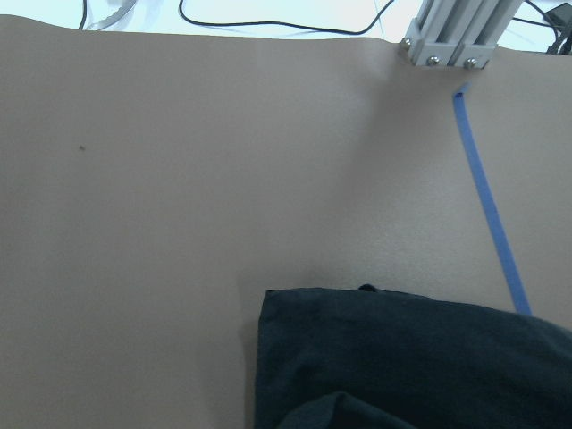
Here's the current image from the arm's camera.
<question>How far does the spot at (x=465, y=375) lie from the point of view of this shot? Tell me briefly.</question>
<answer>It's roughly 20.4 cm from the lens.</answer>
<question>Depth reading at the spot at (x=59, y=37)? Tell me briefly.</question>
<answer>It's about 32.4 cm away.</answer>
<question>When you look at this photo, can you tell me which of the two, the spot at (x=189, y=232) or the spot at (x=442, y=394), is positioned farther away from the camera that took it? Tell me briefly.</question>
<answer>Farther: the spot at (x=189, y=232)</answer>
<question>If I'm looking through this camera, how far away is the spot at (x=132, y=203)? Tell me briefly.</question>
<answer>The spot at (x=132, y=203) sits about 26.5 cm away.</answer>
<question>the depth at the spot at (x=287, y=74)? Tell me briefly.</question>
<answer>I'd say 33.0 cm.</answer>
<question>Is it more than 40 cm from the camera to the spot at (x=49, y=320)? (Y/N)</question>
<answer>N</answer>
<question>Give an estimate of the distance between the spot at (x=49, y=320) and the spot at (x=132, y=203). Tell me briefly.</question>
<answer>Looks like 8.2 cm.</answer>
